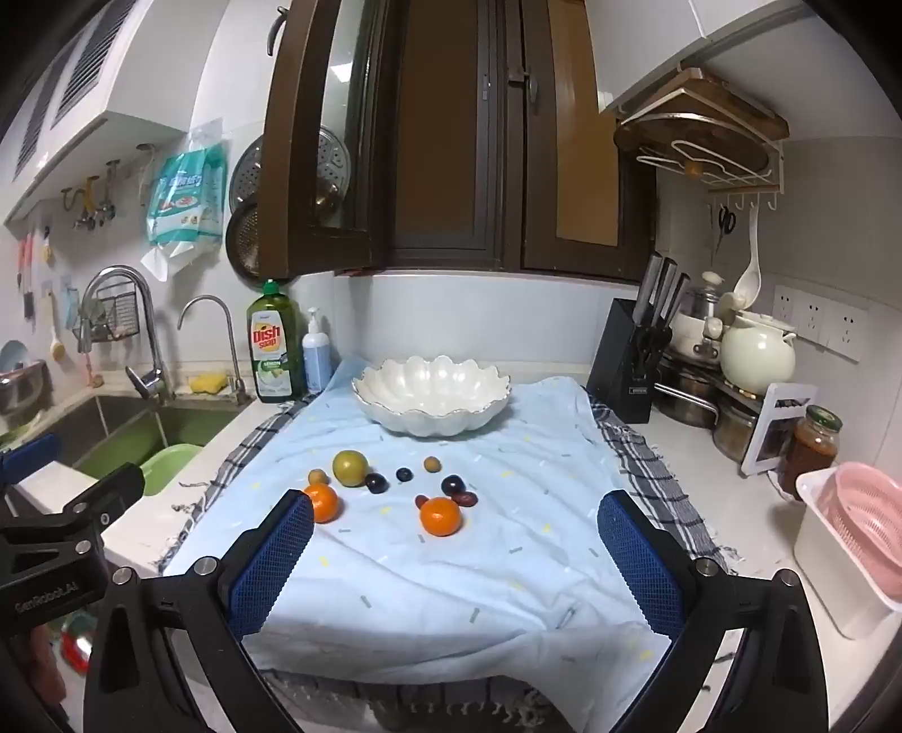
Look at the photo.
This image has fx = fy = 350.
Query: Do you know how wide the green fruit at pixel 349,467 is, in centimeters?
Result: Probably around 4.6 cm.
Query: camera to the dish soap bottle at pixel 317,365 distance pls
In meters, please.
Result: Estimated at 0.680 m.
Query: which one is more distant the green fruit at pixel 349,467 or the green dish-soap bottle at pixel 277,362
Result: It would be the green dish-soap bottle.
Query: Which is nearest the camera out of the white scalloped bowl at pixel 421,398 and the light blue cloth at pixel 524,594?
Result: That would be the light blue cloth.
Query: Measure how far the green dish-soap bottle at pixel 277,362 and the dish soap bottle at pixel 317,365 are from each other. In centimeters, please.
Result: Around 8.7 cm.
